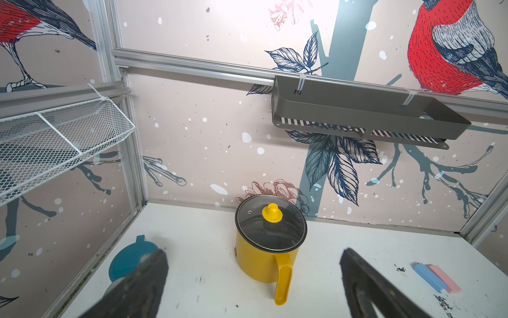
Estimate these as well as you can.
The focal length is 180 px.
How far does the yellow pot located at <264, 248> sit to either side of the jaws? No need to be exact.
Right 1 inch
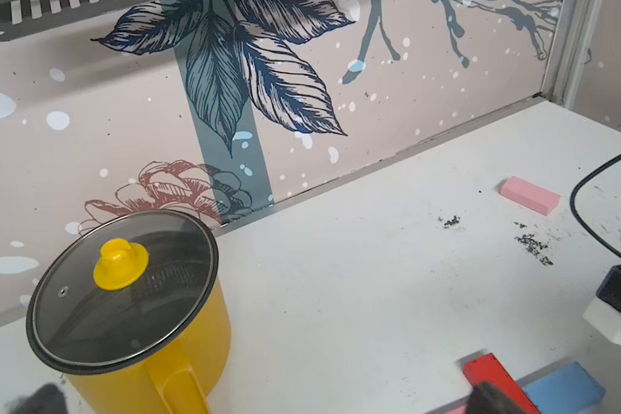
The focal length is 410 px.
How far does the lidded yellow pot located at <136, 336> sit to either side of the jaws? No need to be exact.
Left 4 inches
